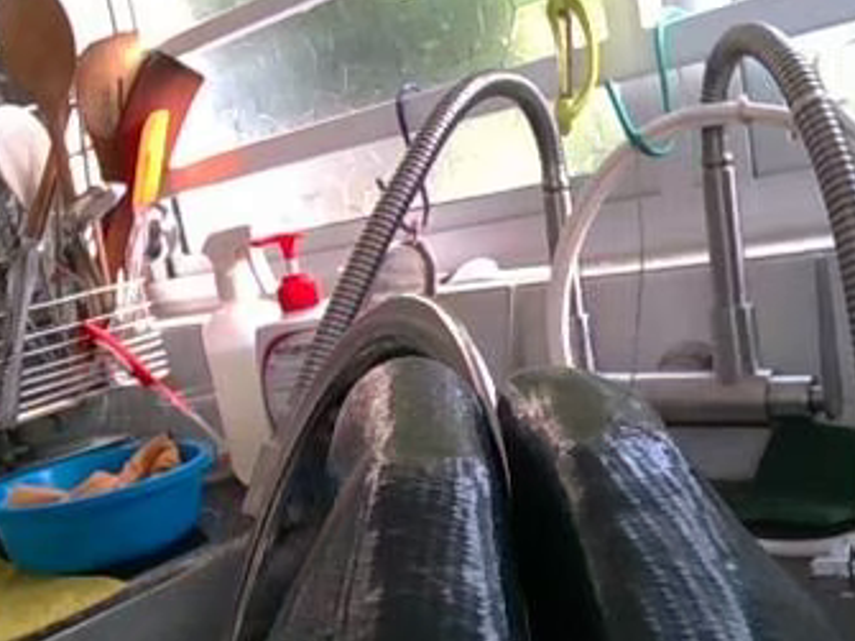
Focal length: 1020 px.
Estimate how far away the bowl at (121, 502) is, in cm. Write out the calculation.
True size ≈ 13.9 cm
Edges: (0, 539), (205, 477)
Size in pixels = √((205 - 0)² + (539 - 477)²) = 214 px
Distance = focal length × true size / size in pixels = 1020 × 13.9 / 214 = 66.3 cm
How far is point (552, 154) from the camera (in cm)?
56.0
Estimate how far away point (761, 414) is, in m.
0.502
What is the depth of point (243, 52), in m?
0.870
